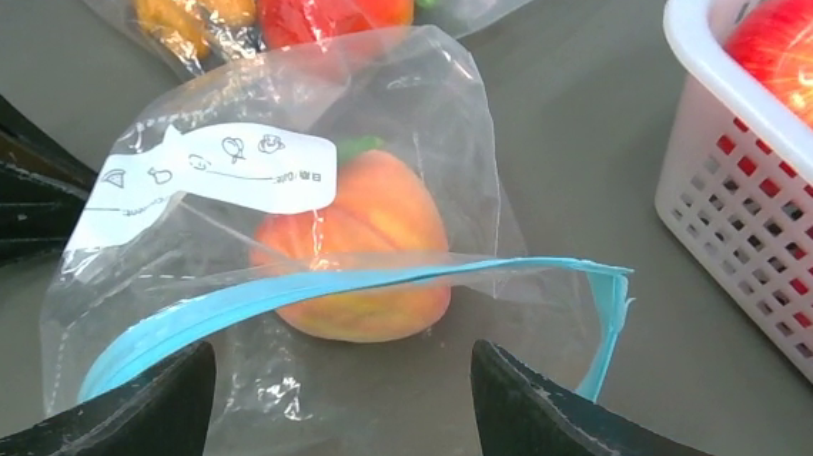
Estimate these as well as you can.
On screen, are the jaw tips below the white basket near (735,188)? yes
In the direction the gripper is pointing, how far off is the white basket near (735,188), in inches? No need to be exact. 3 in
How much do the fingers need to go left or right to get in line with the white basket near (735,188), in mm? right: 146 mm
